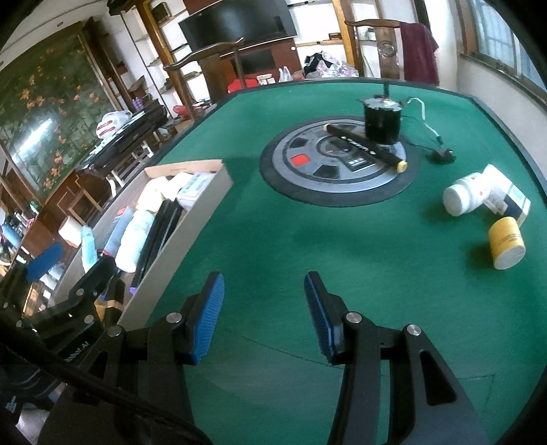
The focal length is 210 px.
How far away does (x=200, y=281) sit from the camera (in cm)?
19.1

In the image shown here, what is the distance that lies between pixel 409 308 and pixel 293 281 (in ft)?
0.315

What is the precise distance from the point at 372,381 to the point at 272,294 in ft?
0.392

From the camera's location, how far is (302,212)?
8.20 inches

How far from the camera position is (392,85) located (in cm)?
38.7

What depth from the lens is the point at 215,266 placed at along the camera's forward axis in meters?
0.197

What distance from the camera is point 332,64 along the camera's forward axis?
4.065ft

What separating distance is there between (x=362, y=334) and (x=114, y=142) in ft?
5.695

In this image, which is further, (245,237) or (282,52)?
(282,52)

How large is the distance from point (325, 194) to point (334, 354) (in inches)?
6.79

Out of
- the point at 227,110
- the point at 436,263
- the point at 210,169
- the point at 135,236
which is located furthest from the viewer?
the point at 227,110

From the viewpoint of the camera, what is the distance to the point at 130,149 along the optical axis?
1.322 m

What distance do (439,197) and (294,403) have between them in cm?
22.9

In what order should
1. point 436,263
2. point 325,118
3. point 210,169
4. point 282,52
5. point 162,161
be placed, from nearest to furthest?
1. point 436,263
2. point 210,169
3. point 325,118
4. point 162,161
5. point 282,52

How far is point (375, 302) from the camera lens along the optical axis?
0.431ft

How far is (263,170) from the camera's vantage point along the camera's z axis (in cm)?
27.2

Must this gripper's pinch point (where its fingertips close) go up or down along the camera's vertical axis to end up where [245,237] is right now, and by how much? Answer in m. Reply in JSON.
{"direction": "up", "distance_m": 0.025}

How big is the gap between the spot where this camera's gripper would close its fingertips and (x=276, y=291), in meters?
0.039

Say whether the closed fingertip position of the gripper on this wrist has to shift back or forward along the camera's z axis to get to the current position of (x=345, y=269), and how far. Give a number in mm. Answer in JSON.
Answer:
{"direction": "forward", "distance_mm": 27}

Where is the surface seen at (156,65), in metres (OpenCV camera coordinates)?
(-1.435, -2.145, 1.951)

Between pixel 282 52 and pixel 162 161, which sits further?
pixel 282 52

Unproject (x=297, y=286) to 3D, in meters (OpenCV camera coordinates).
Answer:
(0.028, 0.048, 0.160)

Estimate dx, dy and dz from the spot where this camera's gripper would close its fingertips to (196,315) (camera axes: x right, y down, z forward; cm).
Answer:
(-2.9, 0.1, -4.9)

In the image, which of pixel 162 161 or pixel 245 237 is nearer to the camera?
pixel 245 237

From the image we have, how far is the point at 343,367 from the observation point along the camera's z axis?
0.362 feet

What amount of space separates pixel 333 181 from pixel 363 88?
385mm

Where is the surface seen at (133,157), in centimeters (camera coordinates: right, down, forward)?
(-136.4, -71.8, 184.9)
